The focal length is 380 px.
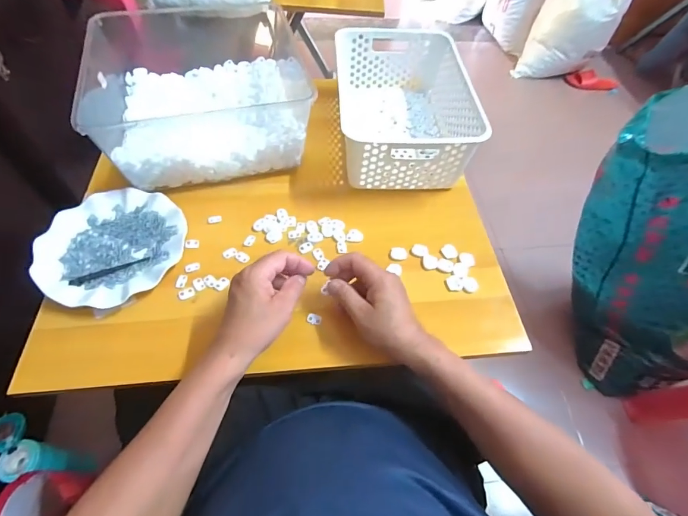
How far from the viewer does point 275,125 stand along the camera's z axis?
1.981ft

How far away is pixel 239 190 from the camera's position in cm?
58.5

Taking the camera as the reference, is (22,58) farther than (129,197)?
Yes

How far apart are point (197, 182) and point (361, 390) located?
38.8 cm

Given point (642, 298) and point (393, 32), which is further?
point (642, 298)

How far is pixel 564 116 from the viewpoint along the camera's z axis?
5.559 ft

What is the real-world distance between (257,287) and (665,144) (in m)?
0.94

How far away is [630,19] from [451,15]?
841 millimetres

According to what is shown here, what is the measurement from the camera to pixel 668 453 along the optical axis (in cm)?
84.3

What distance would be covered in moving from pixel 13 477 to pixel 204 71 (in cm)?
74.6

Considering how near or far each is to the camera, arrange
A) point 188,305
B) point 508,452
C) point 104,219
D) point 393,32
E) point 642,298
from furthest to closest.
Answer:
point 642,298 > point 393,32 > point 104,219 > point 188,305 > point 508,452

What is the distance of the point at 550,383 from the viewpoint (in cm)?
96.3

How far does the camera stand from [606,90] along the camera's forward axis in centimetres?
162.6

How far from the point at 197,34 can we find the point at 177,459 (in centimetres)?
114.0

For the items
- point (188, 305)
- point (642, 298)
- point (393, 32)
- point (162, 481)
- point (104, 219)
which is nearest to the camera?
point (162, 481)

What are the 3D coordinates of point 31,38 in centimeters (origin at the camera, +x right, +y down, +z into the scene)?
(-62.4, -43.7, 73.5)

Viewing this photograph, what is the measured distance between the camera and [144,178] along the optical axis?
20.96 inches

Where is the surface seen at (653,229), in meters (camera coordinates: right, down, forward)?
(0.585, -0.054, 0.717)

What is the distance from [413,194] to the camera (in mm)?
598

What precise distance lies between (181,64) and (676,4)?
1.99 m

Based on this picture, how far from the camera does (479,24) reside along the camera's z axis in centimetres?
196.8

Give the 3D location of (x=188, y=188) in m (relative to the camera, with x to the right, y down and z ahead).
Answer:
(-0.240, -0.108, 0.574)

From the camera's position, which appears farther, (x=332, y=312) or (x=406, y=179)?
(x=406, y=179)
